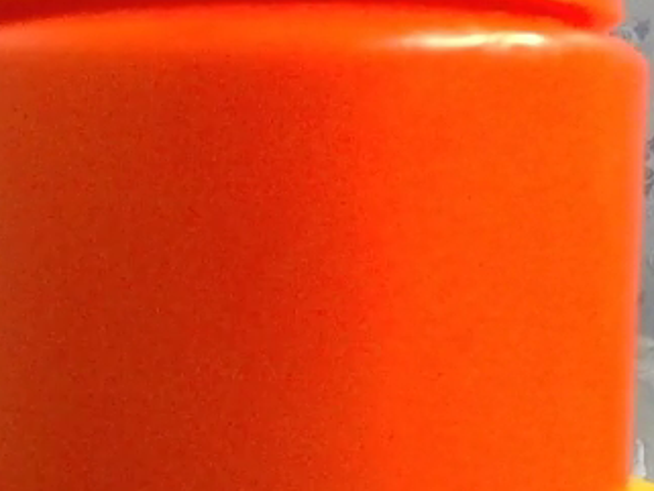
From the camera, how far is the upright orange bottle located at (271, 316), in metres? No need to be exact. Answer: Approximately 0.04 metres.
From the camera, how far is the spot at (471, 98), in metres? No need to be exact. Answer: Approximately 0.04 metres.
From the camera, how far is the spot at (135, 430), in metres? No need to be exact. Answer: Approximately 0.05 metres.
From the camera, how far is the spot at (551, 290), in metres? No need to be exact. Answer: Approximately 0.05 metres.
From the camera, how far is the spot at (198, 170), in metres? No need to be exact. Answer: Approximately 0.04 metres.
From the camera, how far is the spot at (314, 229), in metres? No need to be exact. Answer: Approximately 0.04 metres.
